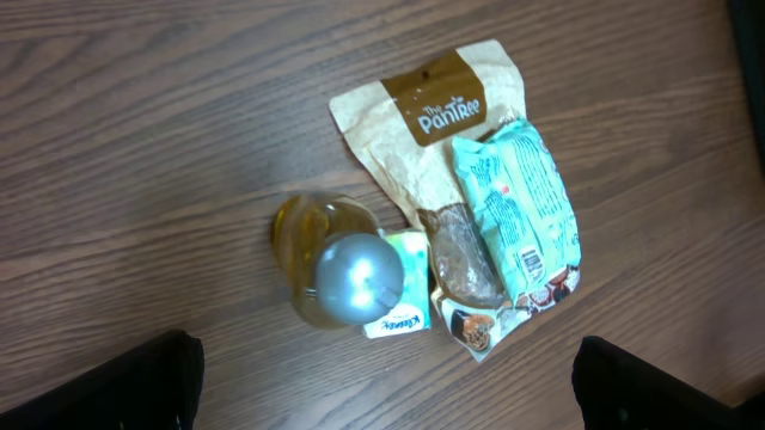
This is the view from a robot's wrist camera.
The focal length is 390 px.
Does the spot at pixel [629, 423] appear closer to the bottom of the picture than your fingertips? Yes.
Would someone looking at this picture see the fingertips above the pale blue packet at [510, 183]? No.
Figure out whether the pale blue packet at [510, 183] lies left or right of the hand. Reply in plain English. Right for the pale blue packet at [510, 183].
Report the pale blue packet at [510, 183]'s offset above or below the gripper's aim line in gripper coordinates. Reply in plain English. Move 30 mm down.
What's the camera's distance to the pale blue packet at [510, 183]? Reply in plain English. Around 279 mm.
